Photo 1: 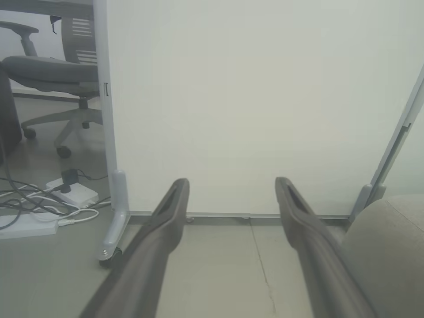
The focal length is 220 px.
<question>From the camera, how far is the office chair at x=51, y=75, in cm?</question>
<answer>109.2 cm.</answer>
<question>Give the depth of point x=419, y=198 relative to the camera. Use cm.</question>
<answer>51.4 cm.</answer>
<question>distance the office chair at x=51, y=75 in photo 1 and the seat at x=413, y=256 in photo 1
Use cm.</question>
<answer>150.9 cm.</answer>
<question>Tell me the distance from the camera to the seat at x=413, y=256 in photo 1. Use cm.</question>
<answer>40.5 cm.</answer>
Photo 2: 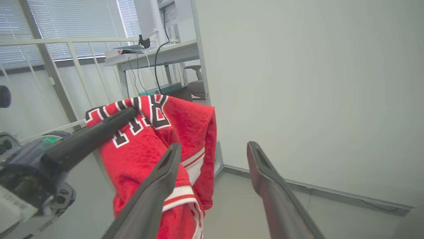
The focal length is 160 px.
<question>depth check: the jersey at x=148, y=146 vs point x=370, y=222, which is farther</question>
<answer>Point x=370, y=222.</answer>
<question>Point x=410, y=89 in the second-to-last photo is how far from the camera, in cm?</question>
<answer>63.9 cm.</answer>
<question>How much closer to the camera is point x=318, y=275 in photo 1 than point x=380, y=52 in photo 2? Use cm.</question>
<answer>39.1 cm.</answer>
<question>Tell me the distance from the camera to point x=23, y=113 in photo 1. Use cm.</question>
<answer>178.2 cm.</answer>
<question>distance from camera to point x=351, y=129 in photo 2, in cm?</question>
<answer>55.4 cm.</answer>
